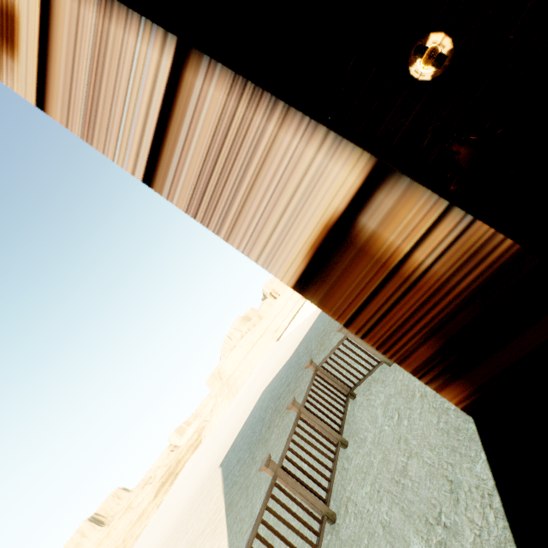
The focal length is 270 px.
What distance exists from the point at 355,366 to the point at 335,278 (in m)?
6.20

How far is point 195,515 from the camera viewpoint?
12461 mm

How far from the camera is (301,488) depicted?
3281 mm

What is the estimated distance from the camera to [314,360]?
34.8 feet

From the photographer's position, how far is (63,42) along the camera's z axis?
41 centimetres

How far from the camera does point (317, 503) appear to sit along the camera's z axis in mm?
3234

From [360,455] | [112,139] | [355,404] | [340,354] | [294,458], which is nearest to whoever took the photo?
[112,139]

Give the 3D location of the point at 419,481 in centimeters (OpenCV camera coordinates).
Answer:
(131, 187, 247)

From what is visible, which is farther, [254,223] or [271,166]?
[254,223]

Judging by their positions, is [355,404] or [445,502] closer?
[445,502]

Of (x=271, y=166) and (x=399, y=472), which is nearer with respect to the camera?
(x=271, y=166)

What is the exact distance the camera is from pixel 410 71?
306cm

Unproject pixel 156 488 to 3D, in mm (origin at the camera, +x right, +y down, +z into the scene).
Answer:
(-32549, 59298, 75750)

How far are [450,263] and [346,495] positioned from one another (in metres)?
4.08

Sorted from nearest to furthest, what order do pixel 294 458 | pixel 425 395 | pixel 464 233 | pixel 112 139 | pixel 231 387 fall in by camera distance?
pixel 464 233, pixel 112 139, pixel 425 395, pixel 294 458, pixel 231 387

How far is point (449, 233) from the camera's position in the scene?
12.0 inches

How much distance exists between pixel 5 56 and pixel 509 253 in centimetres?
80

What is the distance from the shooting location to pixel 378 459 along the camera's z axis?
321 centimetres

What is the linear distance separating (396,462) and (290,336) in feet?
117

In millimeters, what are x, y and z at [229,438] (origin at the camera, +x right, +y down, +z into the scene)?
(-3630, 13310, 22125)

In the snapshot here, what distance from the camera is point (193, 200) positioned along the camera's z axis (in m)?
0.41

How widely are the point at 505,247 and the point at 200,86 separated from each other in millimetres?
406

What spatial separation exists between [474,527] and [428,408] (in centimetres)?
123
